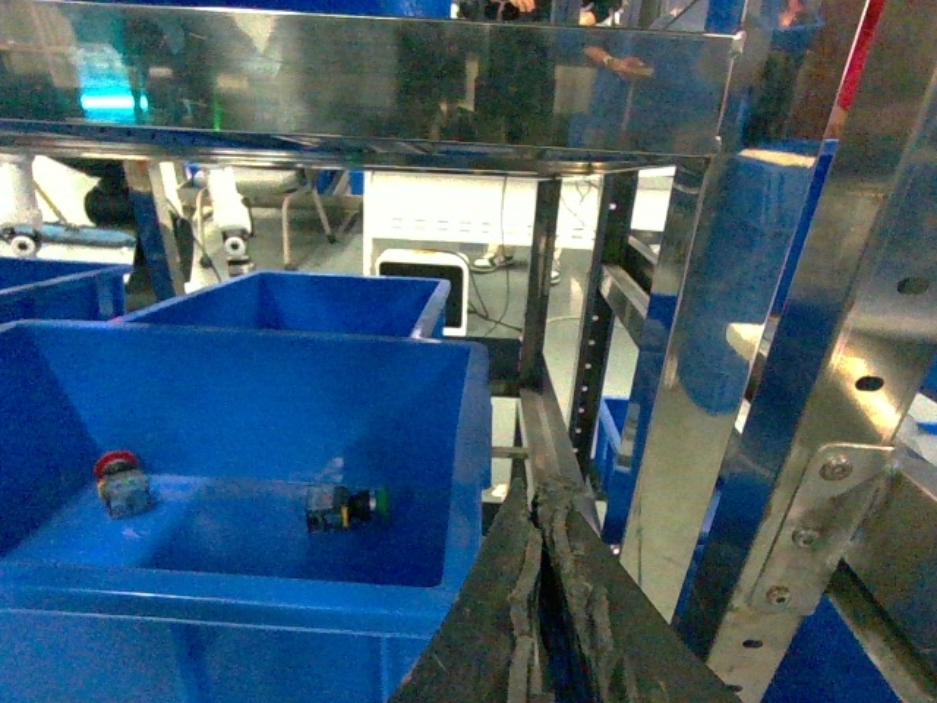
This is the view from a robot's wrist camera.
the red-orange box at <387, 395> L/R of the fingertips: not in frame
claw tip to the steel shelf post at <798, 324> distance (millimeters): 241
